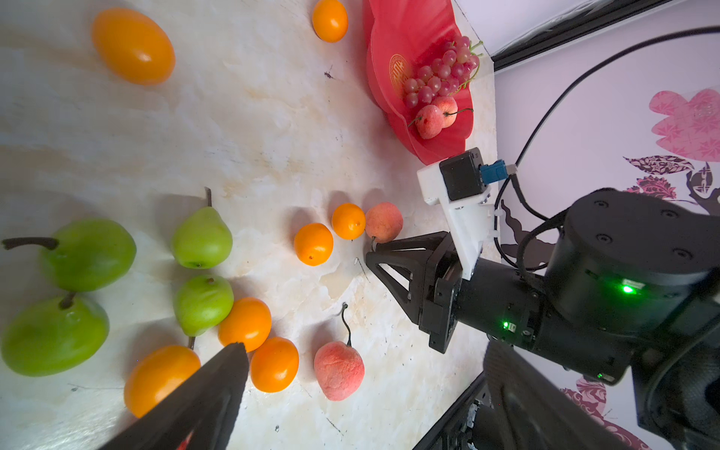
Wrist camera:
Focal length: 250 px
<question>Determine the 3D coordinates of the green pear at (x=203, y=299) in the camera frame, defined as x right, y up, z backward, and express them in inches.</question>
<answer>-3.6, -1.8, -5.6</answer>
